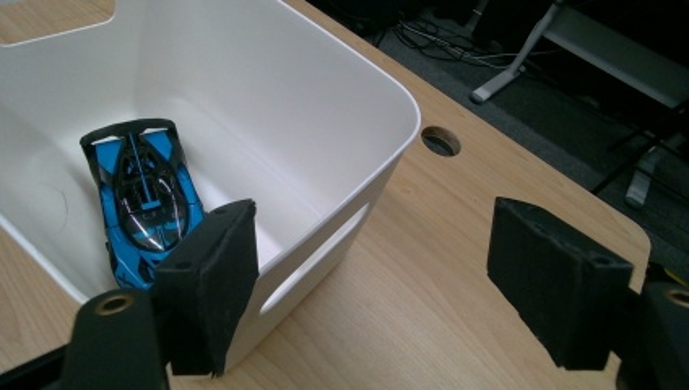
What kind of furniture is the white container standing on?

Table

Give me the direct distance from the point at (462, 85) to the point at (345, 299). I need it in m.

1.709

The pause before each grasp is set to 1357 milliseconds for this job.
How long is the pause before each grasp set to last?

The pause before each grasp is set to 1357 milliseconds.

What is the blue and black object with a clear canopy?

A toy car

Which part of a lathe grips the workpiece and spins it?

The chuck

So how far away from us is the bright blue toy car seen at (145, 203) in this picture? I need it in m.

0.249

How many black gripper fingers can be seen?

Two

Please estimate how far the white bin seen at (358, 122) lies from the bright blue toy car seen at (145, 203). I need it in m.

0.162

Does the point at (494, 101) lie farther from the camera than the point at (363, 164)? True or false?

True

